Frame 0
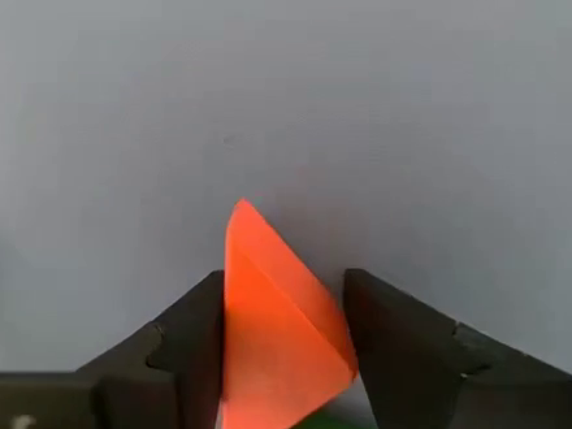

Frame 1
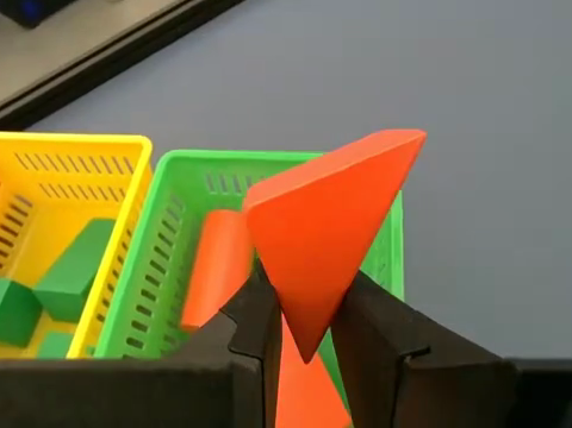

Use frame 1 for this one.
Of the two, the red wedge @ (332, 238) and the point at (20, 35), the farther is the point at (20, 35).
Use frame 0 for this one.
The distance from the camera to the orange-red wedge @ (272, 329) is 8.6 cm.
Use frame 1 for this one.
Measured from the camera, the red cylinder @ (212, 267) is 19.7 cm away.
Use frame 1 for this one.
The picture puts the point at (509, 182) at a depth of 23.3 cm.
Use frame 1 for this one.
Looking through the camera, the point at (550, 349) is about 18.8 cm away.
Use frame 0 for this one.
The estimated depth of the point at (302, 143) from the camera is 9.1 cm.
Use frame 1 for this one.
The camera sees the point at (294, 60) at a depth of 30.3 cm.
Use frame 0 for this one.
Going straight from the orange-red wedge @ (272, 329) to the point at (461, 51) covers 6.5 cm.
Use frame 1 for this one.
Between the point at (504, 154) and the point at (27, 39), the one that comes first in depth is the point at (504, 154).
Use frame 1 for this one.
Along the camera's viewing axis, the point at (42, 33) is 182.3 cm out.
